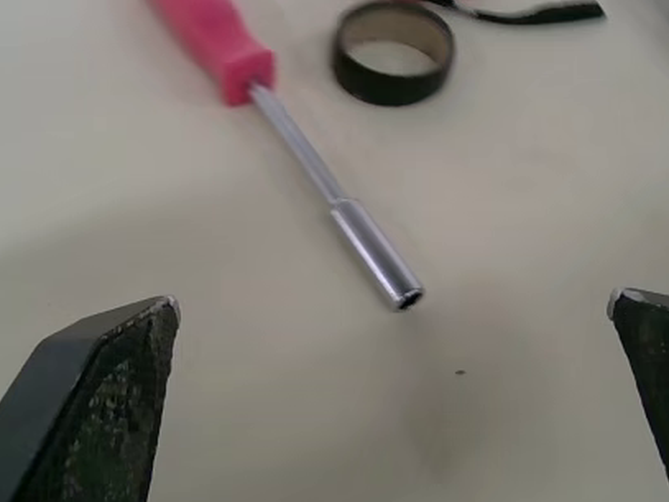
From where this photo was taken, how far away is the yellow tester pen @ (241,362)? No yellow tester pen in view, so I can't say.
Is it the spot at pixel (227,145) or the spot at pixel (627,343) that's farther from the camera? The spot at pixel (227,145).
